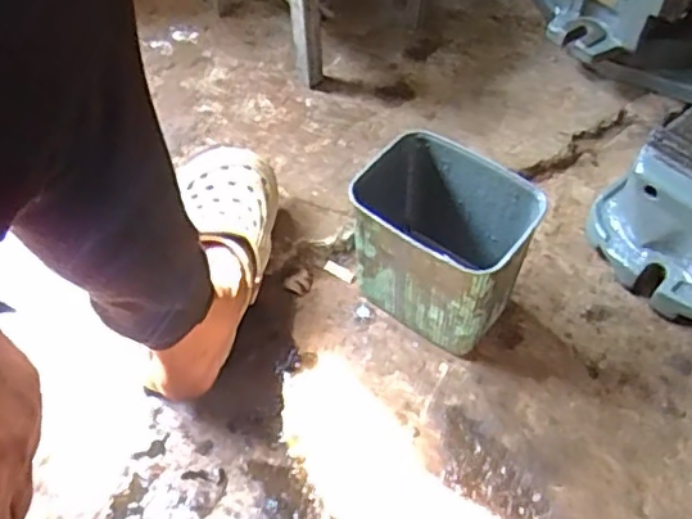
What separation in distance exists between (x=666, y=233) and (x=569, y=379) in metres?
0.183

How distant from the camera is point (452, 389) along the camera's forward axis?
0.715 m

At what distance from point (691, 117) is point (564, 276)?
220 millimetres

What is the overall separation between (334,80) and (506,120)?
9.40 inches

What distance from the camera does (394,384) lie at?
0.720 m

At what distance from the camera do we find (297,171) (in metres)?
0.885

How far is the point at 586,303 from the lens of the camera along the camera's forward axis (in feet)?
2.559

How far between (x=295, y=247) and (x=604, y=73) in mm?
495

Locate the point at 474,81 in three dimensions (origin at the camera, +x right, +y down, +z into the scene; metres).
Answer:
(0.172, -0.238, 0.968)

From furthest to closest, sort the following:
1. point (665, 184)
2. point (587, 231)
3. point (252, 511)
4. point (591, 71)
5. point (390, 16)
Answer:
1. point (390, 16)
2. point (591, 71)
3. point (587, 231)
4. point (665, 184)
5. point (252, 511)

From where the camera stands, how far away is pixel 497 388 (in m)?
0.716

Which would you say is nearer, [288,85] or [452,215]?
[452,215]

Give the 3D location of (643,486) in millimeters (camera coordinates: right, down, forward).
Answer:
(271, 206, 657)

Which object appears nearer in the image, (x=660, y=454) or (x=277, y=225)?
(x=660, y=454)

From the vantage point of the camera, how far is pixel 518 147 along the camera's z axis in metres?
0.895

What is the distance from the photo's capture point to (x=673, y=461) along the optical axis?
66.9 cm

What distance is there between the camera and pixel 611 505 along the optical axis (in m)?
0.643

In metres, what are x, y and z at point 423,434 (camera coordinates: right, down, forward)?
(0.073, 0.167, 0.687)

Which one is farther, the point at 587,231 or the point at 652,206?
the point at 587,231

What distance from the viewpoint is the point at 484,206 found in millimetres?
712

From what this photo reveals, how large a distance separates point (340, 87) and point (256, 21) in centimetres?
20.4

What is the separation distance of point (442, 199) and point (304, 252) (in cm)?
16.6

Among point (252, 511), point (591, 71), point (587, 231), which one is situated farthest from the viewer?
point (591, 71)
